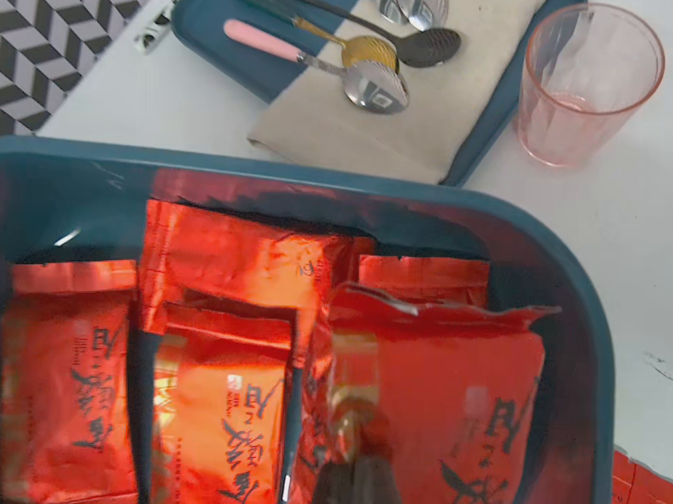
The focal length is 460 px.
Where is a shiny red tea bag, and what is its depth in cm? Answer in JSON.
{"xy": [64, 430], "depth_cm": 19.1}
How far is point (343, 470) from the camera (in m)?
0.084
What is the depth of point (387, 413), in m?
0.092
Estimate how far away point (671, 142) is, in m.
0.333
